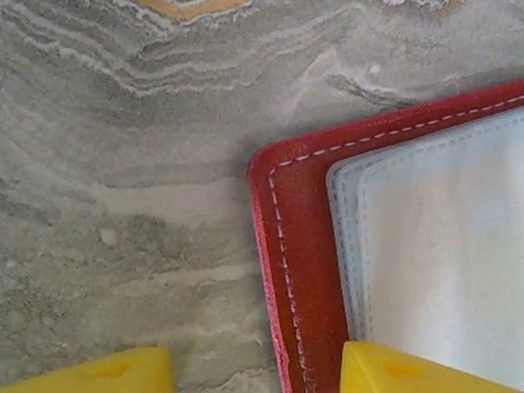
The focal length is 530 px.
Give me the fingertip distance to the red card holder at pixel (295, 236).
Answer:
2.5 cm
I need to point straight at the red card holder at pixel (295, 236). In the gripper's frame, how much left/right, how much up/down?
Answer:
right: 0.7 cm and up: 2.3 cm
